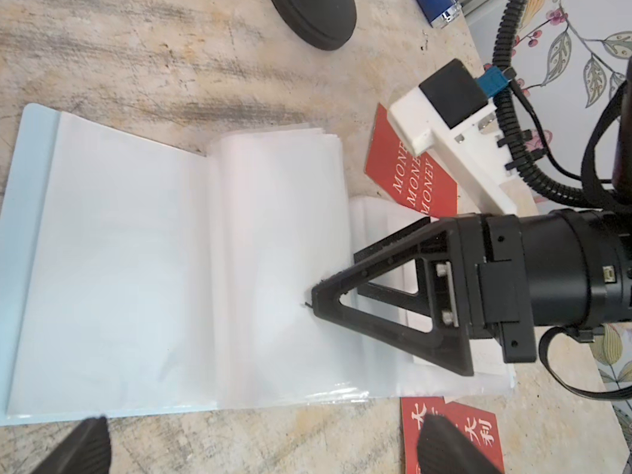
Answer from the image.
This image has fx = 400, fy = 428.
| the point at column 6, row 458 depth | 0.157 meters |
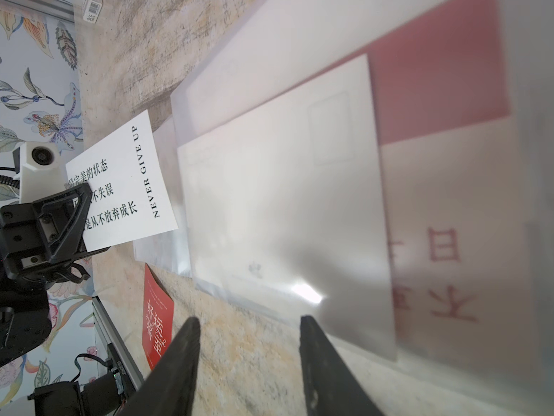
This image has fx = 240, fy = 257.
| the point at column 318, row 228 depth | 0.100 meters |
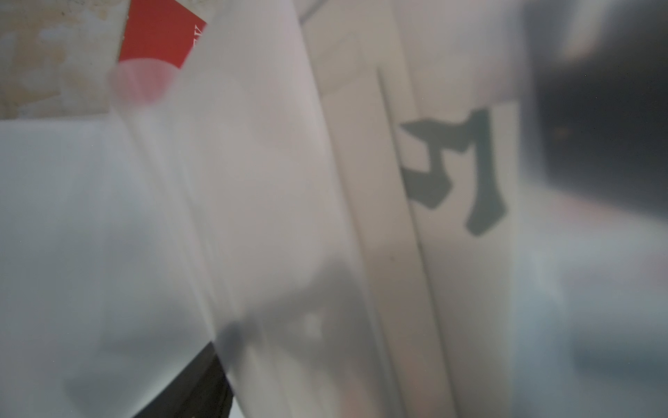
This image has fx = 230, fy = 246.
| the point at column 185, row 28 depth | 0.179 meters |
